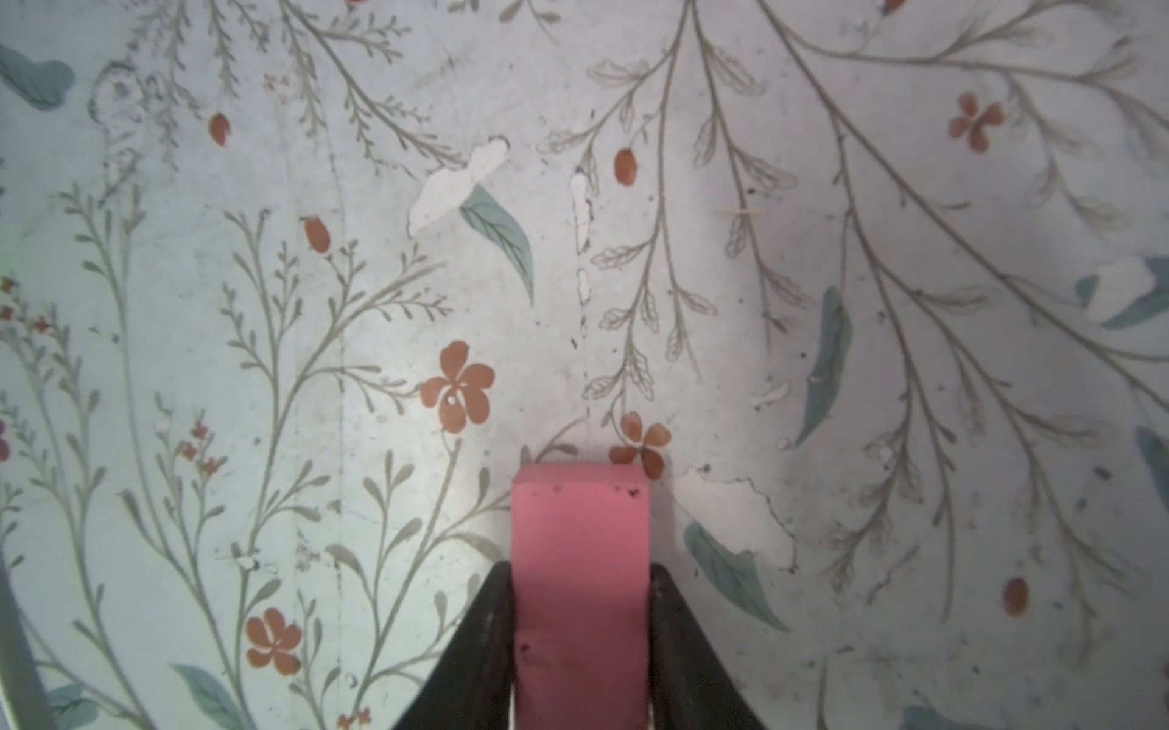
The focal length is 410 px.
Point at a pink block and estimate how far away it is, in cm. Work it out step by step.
Pixel: (578, 505)
Opposite edges: (515, 597), (648, 597)
Size in pixels = 648 - 515 = 133 px
Physical size ≈ 2.7 cm
Distance = focal length × physical size / size in pixels = 410 × 2.7 / 133 = 8.3 cm
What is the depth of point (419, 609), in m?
0.102
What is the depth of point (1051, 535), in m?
0.093
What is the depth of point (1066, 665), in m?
0.093
